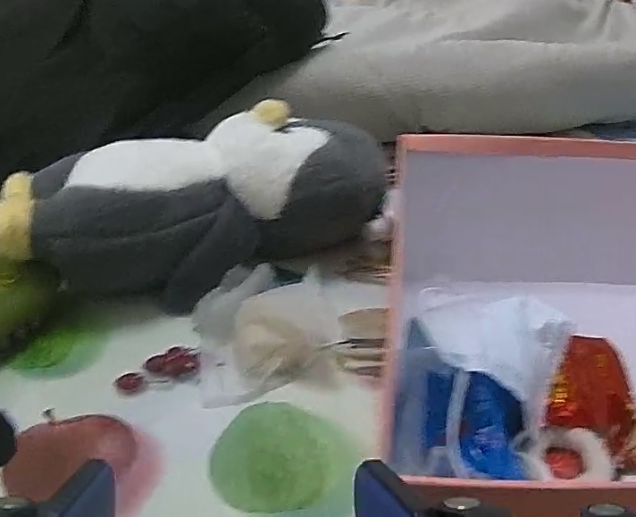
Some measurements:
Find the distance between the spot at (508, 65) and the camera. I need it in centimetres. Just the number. 71.9
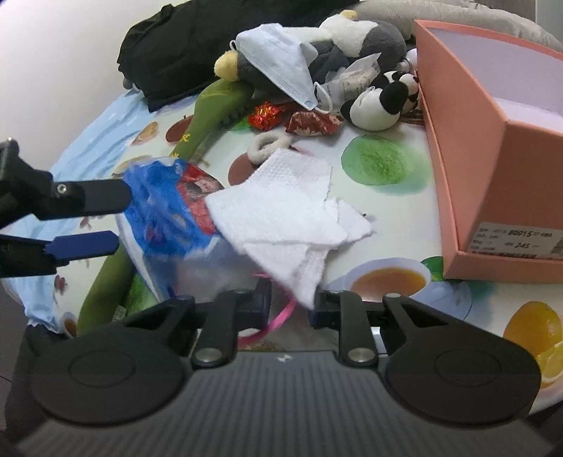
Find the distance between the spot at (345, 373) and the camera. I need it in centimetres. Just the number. 4.9
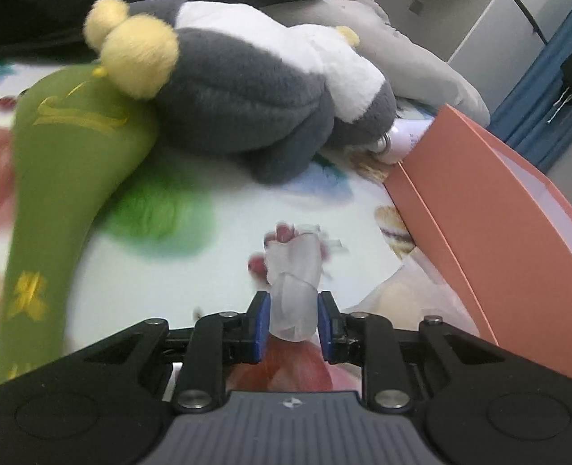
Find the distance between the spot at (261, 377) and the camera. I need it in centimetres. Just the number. 15.7
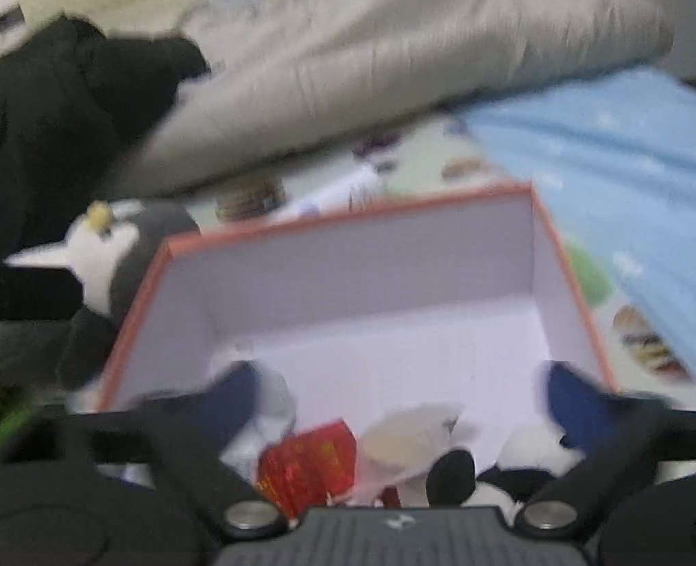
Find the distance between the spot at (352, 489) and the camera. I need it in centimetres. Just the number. 31.6
